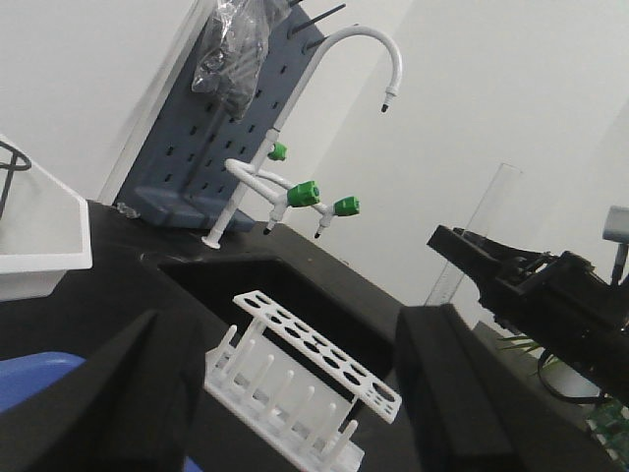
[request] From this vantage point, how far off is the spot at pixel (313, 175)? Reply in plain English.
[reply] Depth: 1.68m.
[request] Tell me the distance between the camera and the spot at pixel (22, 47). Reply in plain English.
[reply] Looks like 0.65m.
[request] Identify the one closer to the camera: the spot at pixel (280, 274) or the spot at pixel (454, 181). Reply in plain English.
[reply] Should be the spot at pixel (280, 274).
